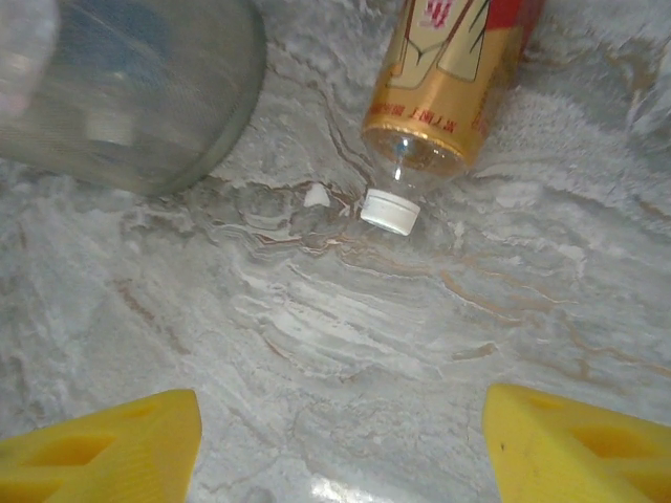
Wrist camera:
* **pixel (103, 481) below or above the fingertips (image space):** Below.
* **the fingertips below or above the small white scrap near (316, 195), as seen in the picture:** Below.
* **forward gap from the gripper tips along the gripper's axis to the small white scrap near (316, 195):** 21.5 cm.
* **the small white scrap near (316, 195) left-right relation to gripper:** Left.
